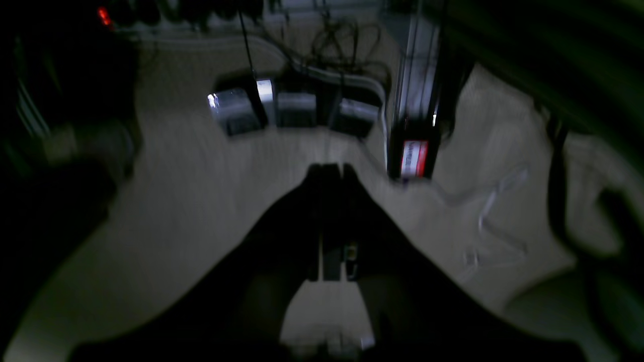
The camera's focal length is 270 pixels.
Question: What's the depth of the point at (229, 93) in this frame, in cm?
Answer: 57.5cm

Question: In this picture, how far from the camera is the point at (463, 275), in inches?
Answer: 38.0in

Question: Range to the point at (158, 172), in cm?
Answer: 71.6cm

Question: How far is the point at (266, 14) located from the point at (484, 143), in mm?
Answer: 595mm

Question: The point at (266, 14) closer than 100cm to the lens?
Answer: yes

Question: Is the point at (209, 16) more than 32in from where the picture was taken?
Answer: no

